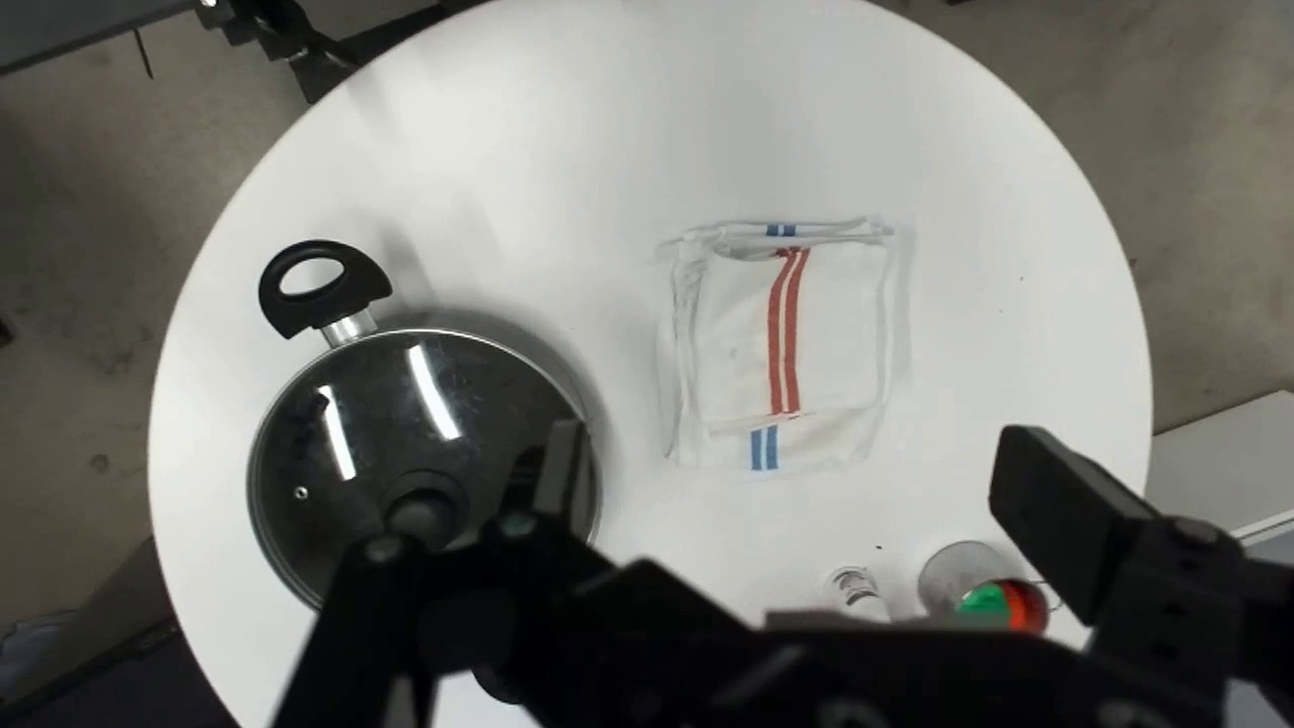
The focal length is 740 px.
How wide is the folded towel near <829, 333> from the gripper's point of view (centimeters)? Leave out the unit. 19.3
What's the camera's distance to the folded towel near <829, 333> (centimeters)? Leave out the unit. 59.5
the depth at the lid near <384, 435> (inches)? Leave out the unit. 20.6
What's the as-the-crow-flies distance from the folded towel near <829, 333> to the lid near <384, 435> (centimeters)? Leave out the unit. 34.7
